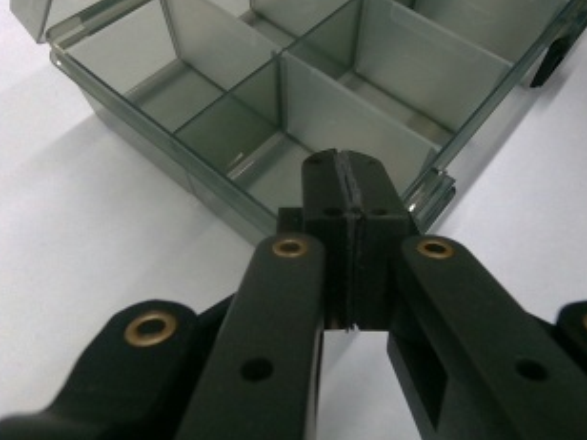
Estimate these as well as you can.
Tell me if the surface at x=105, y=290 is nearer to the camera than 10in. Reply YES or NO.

YES

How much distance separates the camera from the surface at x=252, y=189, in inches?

It's roughly 6.3in from the lens.

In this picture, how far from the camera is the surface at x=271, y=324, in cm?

Close to 5.8cm.

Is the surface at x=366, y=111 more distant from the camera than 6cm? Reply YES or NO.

YES

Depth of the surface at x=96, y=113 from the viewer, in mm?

Close to 174mm.

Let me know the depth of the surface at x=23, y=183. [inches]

Its depth is about 6.4in.

